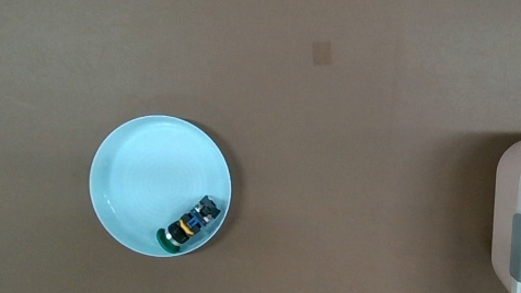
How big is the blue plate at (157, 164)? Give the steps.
Actual size: about 18.3 cm
Edge pixels: (160, 116), (160, 256)
Size in pixels = 256 - 116 = 140 px
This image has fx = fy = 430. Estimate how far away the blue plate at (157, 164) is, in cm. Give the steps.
Depth = focal length * actual size / size in pixels = 430 * 18.3 / 140 = 56.2 cm
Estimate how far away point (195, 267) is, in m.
0.574
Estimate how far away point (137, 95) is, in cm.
55.2
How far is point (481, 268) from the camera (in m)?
0.561
